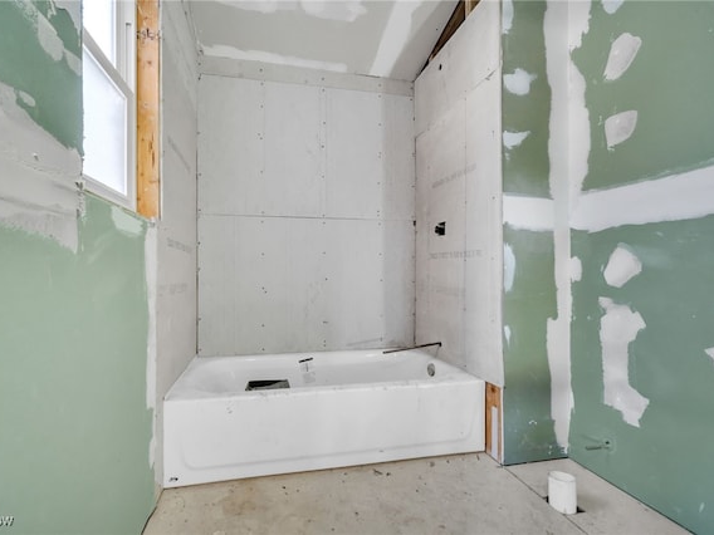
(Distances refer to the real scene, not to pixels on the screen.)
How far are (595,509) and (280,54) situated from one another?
3.09 meters

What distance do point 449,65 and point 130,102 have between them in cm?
186

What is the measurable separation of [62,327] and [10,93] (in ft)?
1.57

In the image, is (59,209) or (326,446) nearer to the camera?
(59,209)

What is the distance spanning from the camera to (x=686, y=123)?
4.72 feet

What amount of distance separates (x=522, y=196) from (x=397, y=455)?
1474mm

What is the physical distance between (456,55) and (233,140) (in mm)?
1580

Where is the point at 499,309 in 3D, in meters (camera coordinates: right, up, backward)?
(0.73, -0.22, -1.89)

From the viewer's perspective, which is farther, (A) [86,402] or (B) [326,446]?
(B) [326,446]

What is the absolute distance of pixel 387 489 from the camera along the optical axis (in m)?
1.64

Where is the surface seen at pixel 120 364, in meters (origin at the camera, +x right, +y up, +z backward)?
(-0.74, -0.30, -1.11)

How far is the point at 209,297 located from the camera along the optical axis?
2526 millimetres

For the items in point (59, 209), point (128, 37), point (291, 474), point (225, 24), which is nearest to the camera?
point (59, 209)

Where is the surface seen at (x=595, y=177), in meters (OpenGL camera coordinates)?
(1.17, 0.44, -1.83)

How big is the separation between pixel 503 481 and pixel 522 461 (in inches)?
9.0

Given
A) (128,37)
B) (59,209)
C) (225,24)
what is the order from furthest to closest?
(225,24) > (128,37) > (59,209)

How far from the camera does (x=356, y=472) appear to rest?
5.78ft

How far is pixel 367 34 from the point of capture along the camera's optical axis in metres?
2.46

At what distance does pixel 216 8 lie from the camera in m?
2.17

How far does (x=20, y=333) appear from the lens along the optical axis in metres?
0.67

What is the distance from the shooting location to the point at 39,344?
72 centimetres

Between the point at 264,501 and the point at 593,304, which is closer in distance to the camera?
the point at 264,501

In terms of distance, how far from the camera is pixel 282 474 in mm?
1727
